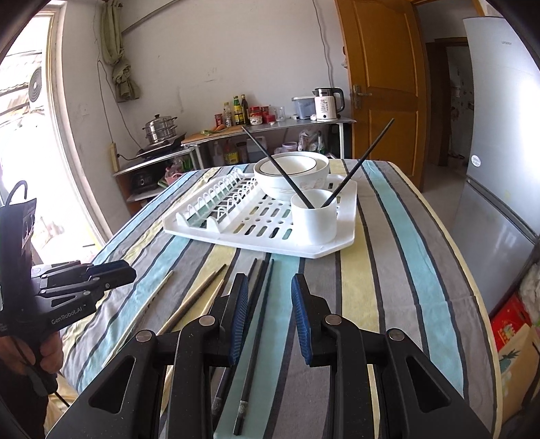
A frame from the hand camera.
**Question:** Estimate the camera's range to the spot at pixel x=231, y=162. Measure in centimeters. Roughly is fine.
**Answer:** Roughly 167 cm

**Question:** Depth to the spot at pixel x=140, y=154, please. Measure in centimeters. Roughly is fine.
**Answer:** Roughly 129 cm

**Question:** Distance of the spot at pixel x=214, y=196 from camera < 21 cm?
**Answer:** Nope

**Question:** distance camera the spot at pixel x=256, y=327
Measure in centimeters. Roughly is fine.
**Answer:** Roughly 22 cm

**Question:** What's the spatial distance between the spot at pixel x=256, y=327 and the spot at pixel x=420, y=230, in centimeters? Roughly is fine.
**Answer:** Roughly 31 cm

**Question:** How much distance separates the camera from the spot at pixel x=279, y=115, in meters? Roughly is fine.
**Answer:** Roughly 1.55 m

